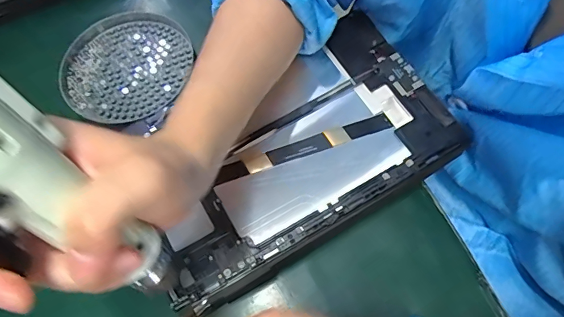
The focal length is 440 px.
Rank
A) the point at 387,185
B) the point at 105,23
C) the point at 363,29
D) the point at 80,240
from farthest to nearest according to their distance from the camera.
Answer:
the point at 105,23
the point at 363,29
the point at 387,185
the point at 80,240

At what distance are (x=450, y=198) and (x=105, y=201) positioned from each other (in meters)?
0.344

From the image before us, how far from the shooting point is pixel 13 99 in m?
0.166

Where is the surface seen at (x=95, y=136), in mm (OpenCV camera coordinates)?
(-86, -10, 209)

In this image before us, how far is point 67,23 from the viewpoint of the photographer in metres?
0.461

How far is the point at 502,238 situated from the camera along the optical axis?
1.336 ft

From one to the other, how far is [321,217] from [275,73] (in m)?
0.111

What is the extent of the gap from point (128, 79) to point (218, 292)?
208mm

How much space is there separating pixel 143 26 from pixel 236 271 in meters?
0.248

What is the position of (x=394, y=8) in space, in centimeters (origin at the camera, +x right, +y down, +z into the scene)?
(8.7, -11.5, 34.1)

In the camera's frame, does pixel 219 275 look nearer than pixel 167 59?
Yes

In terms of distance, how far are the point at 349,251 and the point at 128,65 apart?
0.253 m

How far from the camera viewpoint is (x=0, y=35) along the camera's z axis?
17.76 inches

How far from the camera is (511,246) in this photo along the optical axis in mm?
406

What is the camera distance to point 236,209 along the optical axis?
0.319 meters

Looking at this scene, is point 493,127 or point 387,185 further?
point 387,185

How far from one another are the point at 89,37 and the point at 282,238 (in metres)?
0.262

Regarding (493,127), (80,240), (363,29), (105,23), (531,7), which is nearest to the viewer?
(80,240)

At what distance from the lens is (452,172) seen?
1.181 feet

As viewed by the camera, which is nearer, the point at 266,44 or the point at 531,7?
the point at 531,7

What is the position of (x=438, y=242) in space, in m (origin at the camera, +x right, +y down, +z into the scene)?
(0.121, 0.065, 0.328)

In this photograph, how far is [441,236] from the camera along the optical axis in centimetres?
33.0

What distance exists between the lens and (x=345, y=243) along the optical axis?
320 mm
